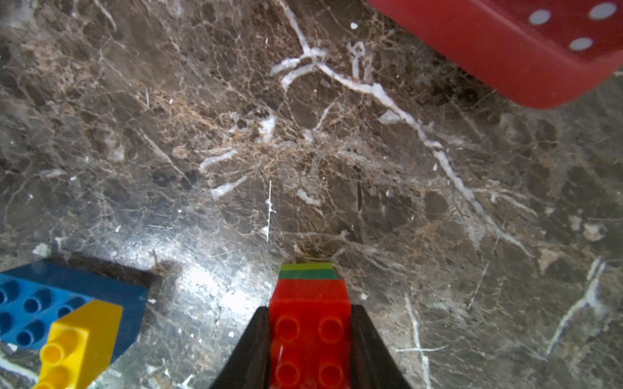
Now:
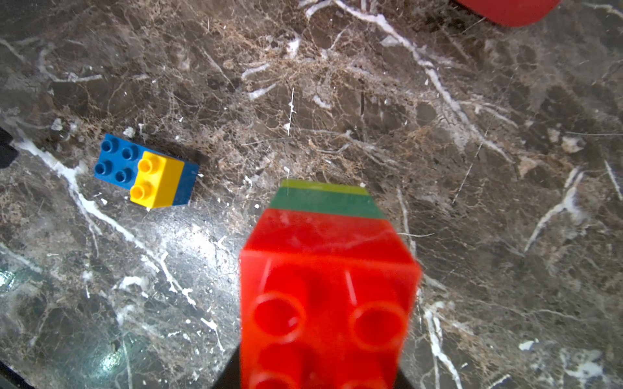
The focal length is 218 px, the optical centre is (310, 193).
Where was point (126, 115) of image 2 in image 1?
[35, 228]
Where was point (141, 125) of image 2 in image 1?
[60, 240]
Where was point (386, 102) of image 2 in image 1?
[389, 194]
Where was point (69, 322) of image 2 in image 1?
out of view
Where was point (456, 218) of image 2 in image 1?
[472, 325]
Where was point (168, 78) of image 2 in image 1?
[94, 174]
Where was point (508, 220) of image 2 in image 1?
[529, 322]
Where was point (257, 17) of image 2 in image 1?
[215, 88]
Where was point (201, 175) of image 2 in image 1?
[152, 301]
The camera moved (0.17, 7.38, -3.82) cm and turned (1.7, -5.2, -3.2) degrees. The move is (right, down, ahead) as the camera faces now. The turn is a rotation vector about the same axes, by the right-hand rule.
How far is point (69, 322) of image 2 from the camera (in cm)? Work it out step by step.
Match in image 1: out of view, so can't triangulate
Estimated depth ≈ 18.4 cm
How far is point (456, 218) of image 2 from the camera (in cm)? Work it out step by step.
Match in image 1: (472, 325)
Lens distortion: small, but non-square pixels can throw off triangulation
Estimated depth ≈ 16.9 cm
